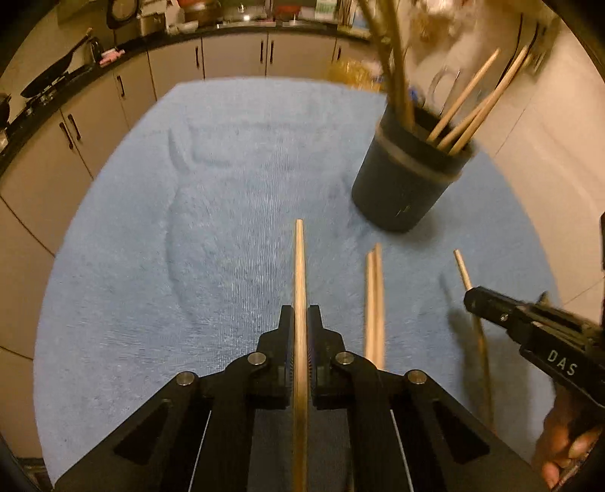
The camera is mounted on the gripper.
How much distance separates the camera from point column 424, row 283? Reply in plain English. Its depth is about 18.1cm.
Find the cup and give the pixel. column 408, row 182
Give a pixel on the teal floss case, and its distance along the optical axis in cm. I can't spot any teal floss case.
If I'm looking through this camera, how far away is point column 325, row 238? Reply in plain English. Estimated at 19.1cm.
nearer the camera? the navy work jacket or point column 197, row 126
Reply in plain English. No navy work jacket in view, so I can't say.
